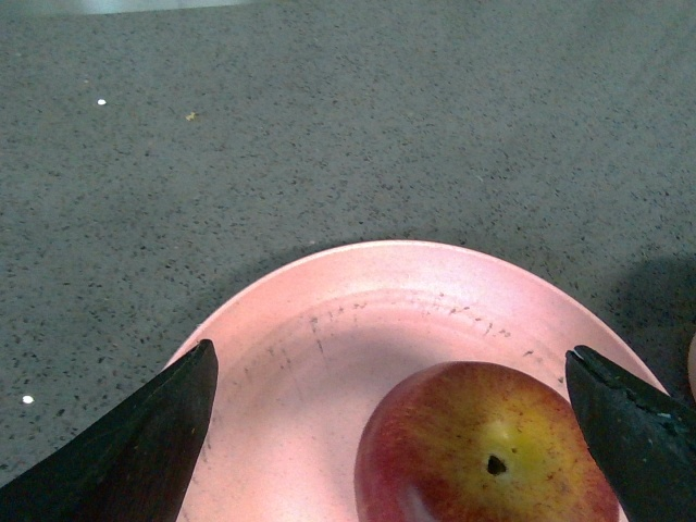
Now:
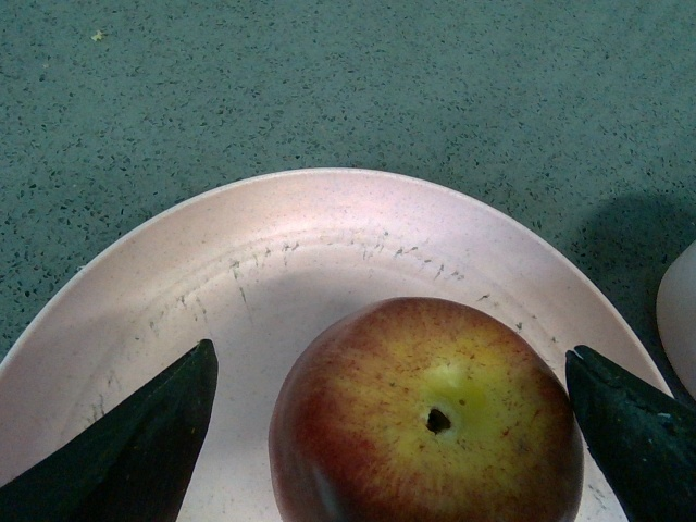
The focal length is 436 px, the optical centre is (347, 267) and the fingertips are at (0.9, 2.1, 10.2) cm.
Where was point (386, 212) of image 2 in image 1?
[442, 277]
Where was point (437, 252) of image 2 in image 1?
[486, 312]
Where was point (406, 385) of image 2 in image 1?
[470, 436]
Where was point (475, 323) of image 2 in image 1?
[522, 385]
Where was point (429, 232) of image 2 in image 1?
[479, 294]
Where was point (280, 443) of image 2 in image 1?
[368, 480]
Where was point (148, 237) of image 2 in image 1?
[248, 299]
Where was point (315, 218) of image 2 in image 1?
[381, 280]
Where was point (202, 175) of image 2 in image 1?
[281, 239]
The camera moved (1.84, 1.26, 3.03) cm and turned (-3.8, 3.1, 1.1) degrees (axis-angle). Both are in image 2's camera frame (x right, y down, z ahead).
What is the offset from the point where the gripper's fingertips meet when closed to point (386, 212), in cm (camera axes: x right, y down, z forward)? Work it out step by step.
In image 1: (442, 277)
Lens distortion: small
Corrected for the turn = (442, 277) rotated by (3.8, -3.1, -1.1) degrees = (418, 247)
Parallax in y = 247 - 212 = 35 px
Pixels from centre = 247 - 267 = -20 px
Depth = (focal length * move down - pixels from centre * move ahead) / parallax = (436 * 1.26 - (-20) * 3.03) / 35 = (549.36 - (-60.6)) / 35 = 609.96 / 35 = 17.4 cm
Right of the camera = (x - centre x) * depth / focal length = (386 - 347) * 17.4 / 436 = 1.6 cm
Down from the camera = (y - centre y) * depth / focal length = (212 - 267) * 17.4 / 436 = -2.2 cm
From the fingertips = (right, down, depth) - fingertips = (1.6, -2.2, 17.4) - (0.9, 2.1, 10.2) = (0.7, -4.3, 7.2) cm
Would closing now pinch that exact spot? no
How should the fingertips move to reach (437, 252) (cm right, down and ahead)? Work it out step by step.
In image 1: (486, 312)
Lens distortion: small
Corrected for the turn = (486, 312) rotated by (3.8, -3.1, -1.1) degrees = (460, 280)
Parallax in y = 280 - 252 = 28 px
Pixels from centre = 280 - 267 = 13 px
Depth = (focal length * move down - pixels from centre * move ahead) / parallax = (436 * 1.26 - 13 * 3.03) / 28 = (549.36 - 39.39) / 28 = 509.97 / 28 = 18.2 cm
Right of the camera = (x - centre x) * depth / focal length = (437 - 347) * 18.2 / 436 = 3.8 cm
Down from the camera = (y - centre y) * depth / focal length = (252 - 267) * 18.2 / 436 = -0.6 cm
From the fingertips = (right, down, depth) - fingertips = (3.8, -0.6, 18.2) - (0.9, 2.1, 10.2) = (2.9, -2.7, 8.0) cm
Would closing now pinch that exact spot? no
